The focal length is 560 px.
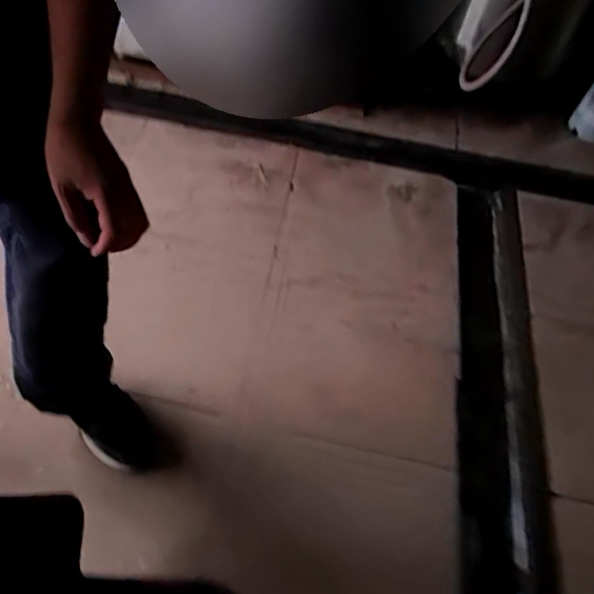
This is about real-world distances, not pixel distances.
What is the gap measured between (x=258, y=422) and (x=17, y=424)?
0.428 m

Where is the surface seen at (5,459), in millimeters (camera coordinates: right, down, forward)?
(-473, 263, 827)

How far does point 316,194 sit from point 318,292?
30.3 centimetres

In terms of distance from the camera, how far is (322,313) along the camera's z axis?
3.734ft

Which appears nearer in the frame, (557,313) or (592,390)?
(592,390)

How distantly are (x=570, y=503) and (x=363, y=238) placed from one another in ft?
2.094

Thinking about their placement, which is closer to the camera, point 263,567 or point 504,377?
point 263,567

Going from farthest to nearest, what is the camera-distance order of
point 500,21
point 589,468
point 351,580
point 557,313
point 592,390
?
point 500,21 → point 557,313 → point 592,390 → point 589,468 → point 351,580

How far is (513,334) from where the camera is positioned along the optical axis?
3.922 ft

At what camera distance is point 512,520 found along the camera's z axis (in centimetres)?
95.7

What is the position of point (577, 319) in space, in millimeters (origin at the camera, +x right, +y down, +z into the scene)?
(544, 57, 1247)

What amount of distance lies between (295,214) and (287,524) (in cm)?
68.4

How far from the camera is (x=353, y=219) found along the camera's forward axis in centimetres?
132.9

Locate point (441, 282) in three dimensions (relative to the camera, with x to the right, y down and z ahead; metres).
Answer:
(0.279, -0.020, 1.223)

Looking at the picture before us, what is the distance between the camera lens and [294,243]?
1.257m

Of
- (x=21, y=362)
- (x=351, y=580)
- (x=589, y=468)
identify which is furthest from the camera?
(x=589, y=468)

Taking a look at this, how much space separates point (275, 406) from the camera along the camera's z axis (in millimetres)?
1045

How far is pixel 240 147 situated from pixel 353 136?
289 millimetres

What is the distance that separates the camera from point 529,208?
1411mm

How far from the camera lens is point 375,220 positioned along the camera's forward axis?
1.331 m

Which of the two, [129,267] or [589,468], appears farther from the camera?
[129,267]

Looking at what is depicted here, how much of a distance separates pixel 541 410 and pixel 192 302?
2.190 ft

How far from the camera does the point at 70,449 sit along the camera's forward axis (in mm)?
844
